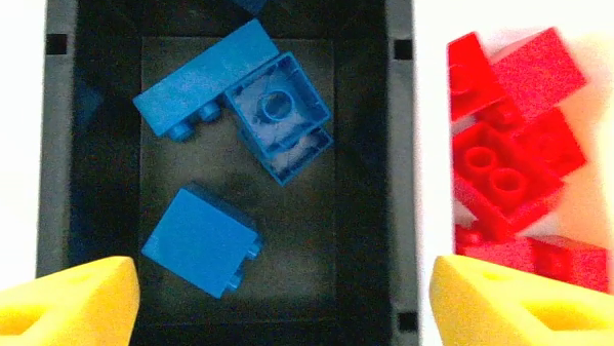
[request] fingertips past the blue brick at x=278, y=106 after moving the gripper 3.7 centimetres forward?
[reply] Nope.
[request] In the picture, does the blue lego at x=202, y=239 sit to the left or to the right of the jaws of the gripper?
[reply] Left.
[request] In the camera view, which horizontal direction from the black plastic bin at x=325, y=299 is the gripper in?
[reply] Left.
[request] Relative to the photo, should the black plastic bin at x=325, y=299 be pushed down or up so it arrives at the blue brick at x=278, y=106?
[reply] Up.
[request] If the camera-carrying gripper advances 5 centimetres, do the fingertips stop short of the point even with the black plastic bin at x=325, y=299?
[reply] Yep.
